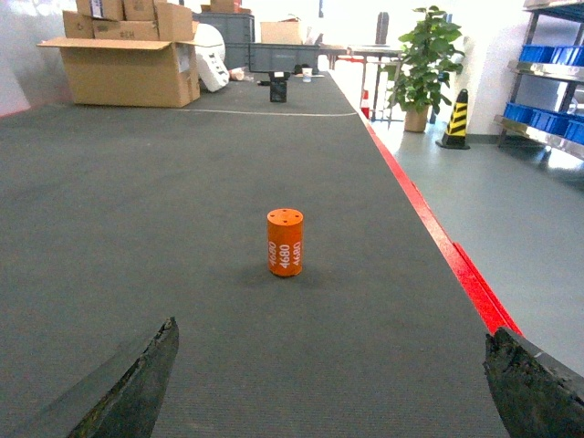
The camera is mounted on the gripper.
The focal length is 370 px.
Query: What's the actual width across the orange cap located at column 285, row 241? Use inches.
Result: Maybe 1.7 in.
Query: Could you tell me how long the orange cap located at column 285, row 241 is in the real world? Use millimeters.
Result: Around 88 mm, longest side.
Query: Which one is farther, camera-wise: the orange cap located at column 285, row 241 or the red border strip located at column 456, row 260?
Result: The farther one is the red border strip.
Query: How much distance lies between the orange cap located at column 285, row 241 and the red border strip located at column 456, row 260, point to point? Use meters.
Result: 0.259 m
